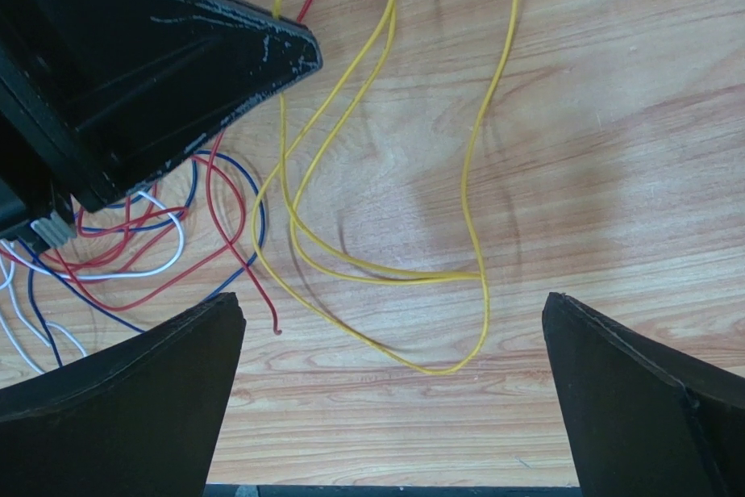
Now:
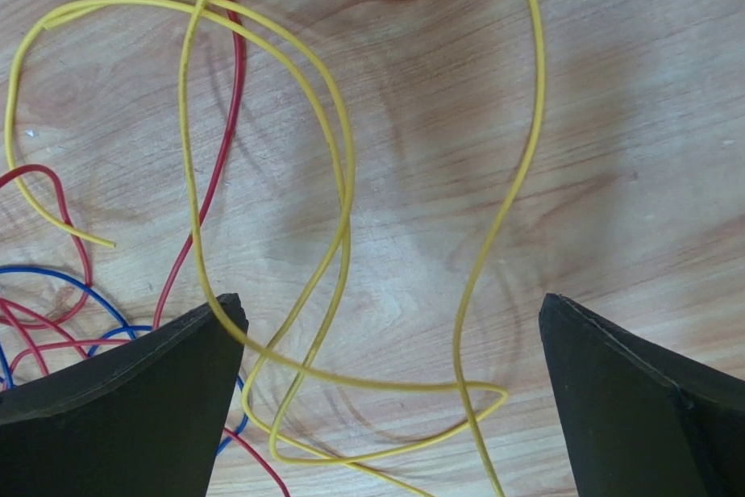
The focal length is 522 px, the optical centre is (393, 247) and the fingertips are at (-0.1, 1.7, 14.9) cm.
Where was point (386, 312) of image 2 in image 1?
[384, 163]
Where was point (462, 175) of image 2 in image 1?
[454, 56]
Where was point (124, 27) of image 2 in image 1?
out of view
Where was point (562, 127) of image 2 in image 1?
[526, 27]
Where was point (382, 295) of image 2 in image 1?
[383, 148]
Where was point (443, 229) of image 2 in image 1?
[434, 97]
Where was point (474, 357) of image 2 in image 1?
[442, 212]
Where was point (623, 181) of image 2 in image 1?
[563, 73]
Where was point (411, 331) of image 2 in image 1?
[399, 181]
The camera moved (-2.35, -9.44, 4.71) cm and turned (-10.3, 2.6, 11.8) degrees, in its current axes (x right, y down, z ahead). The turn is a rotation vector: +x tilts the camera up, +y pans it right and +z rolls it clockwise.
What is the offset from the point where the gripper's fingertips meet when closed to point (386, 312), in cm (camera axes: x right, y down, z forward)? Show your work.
Match in image 1: (384, 163)
Lens distortion: small
Without the rotation = (384, 163) rotated by (10.3, -2.6, -11.8) degrees = (332, 69)
Shift in y = 69 - 312 = -243 px
Pixels from centre = 69 - 247 = -178 px
Depth = (focal length * move down - pixels from centre * move ahead) / shift = (522 * (-9.44) - (-178) * 4.71) / (-243) = (-4927.68 - (-838.38)) / (-243) = -4089.3 / (-243) = 16.8 cm
Right of the camera = (x - centre x) * depth / focal length = (386 - 393) * 16.8 / 522 = -0.2 cm
Down from the camera = (y - centre y) * depth / focal length = (312 - 247) * 16.8 / 522 = 2.1 cm
From the fingertips = (right, down, depth) - fingertips = (-0.2, 2.1, 16.8) - (-0.1, 1.7, 14.9) = (-0.1, 0.4, 1.9) cm
Between the fingers? maybe
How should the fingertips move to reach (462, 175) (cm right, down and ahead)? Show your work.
Match in image 1: (454, 56)
Lens distortion: small
Without the rotation = (454, 56) rotated by (10.3, -2.6, -11.8) degrees = (381, -65)
Shift in y = -65 - 175 = -240 px
Pixels from centre = -65 - 247 = -312 px
Depth = (focal length * move down - pixels from centre * move ahead) / shift = (522 * (-9.44) - (-312) * 4.71) / (-240) = (-4927.68 - (-1469.52)) / (-240) = -3458.16 / (-240) = 14.4 cm
Right of the camera = (x - centre x) * depth / focal length = (462 - 393) * 14.4 / 522 = 1.9 cm
Down from the camera = (y - centre y) * depth / focal length = (175 - 247) * 14.4 / 522 = -2.0 cm
From the fingertips = (right, down, depth) - fingertips = (1.9, -2.0, 14.4) - (-0.1, 1.7, 14.9) = (2.0, -3.7, -0.5) cm
Between the fingers? no
